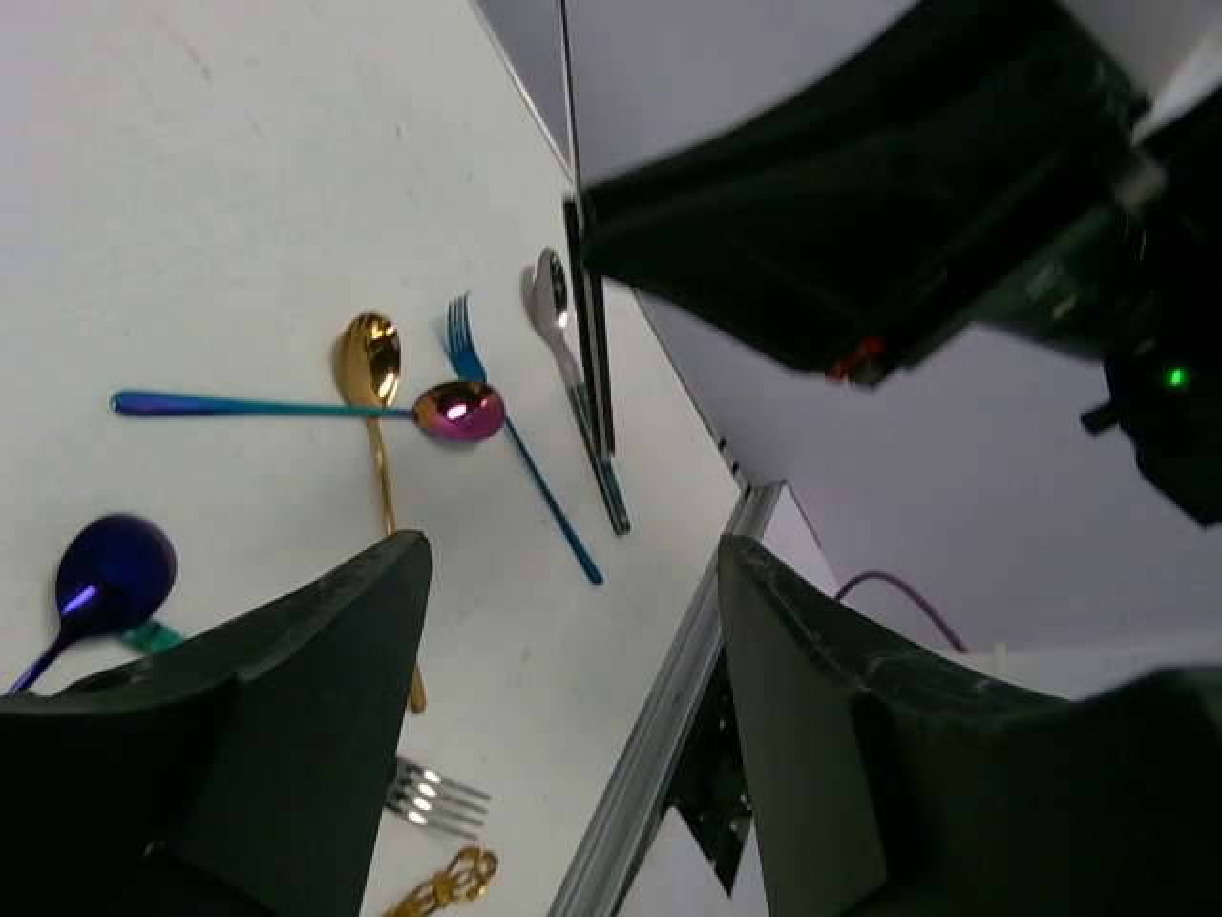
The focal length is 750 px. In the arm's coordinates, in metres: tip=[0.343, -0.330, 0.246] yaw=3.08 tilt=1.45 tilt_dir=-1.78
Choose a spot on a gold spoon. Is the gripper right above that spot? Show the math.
Gold spoon: at (371, 354)
Where the gripper would land: (108, 689)
Error right in the picture ≈ 0.065 m
Error up in the picture ≈ 0.178 m
Picture right, in the arm's axes = (cos(yaw), sin(yaw)) = (cos(3.08), sin(3.08)) = (-0.998, 0.062)
Picture up, in the arm's axes = (-sin(yaw), cos(yaw)) = (-0.062, -0.998)
Move = error right · picture right + error up · picture up = 0.065 · (-0.998, 0.062) + 0.178 · (-0.062, -0.998) = (-0.076, -0.174) m
Target = tip + move = (0.343, -0.330) + (-0.076, -0.174) = (0.267, -0.504) m
Length of the move = √((-0.076)² + (-0.174)²) = 0.190 m
Lined up (within 0.02 m)? 0.190 ≥ 0.02, so no
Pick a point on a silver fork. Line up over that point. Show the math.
Silver fork: at (440, 803)
Where the gripper would land: (108, 689)
Error right in the picture ≈ 0.166 m
Error up in the picture ≈ -0.029 m
Picture right, in the arm's axes = (cos(yaw), sin(yaw)) = (cos(3.08), sin(3.08)) = (-0.998, 0.062)
Picture up, in the arm's axes = (-sin(yaw), cos(yaw)) = (-0.062, -0.998)
Move = error right · picture right + error up · picture up = 0.166 · (-0.998, 0.062) + (-0.029) · (-0.062, -0.998) = (-0.164, 0.039) m
Target = tip + move = (0.343, -0.330) + (-0.164, 0.039) = (0.179, -0.291) m
Length of the move = √((-0.164)² + 0.039²) = 0.169 m
Lined up before moving (within 0.02 m)? 0.169 ≥ 0.02, so no
